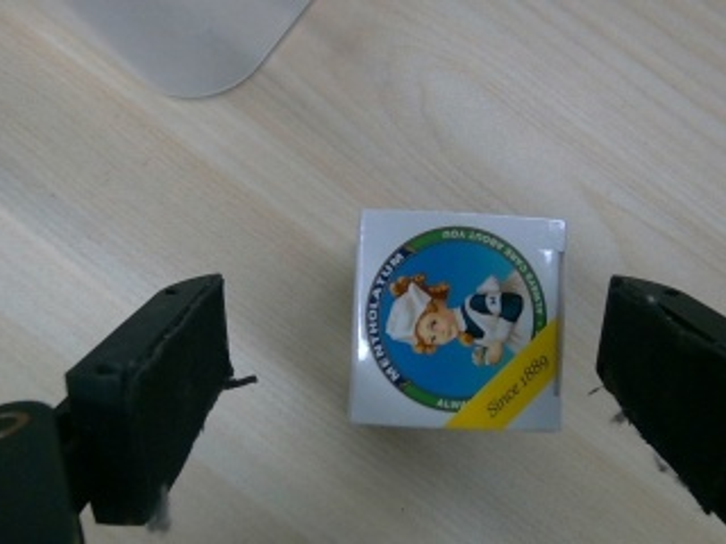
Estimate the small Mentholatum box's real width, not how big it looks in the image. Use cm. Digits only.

4.3

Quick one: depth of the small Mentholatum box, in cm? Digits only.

10.0

